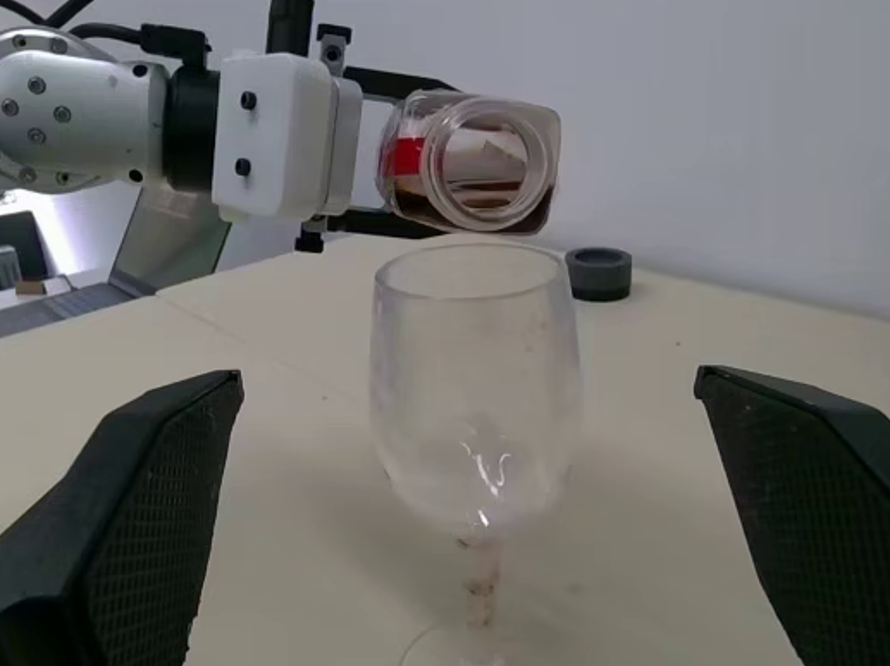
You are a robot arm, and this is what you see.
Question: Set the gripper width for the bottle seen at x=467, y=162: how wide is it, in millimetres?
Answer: 41

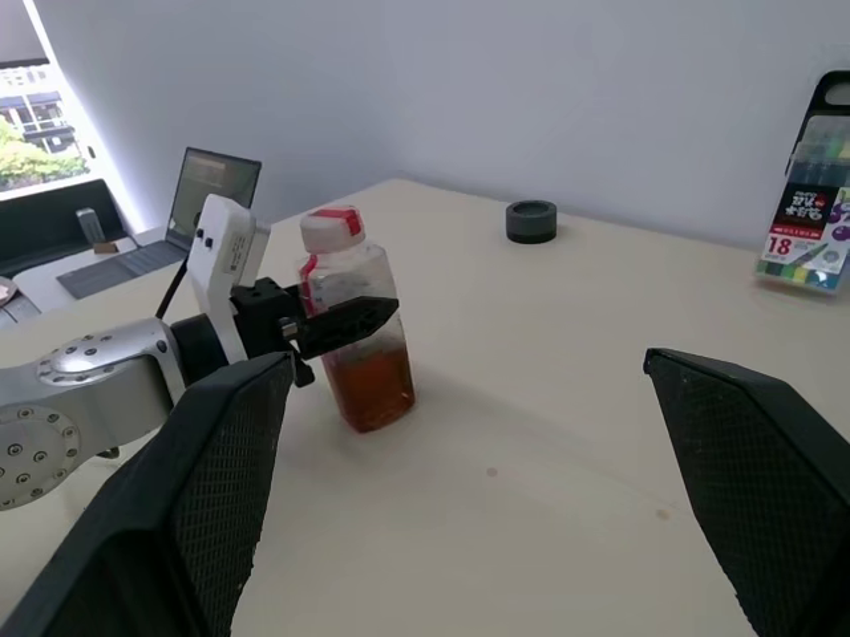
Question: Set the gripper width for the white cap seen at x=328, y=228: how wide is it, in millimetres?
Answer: 37

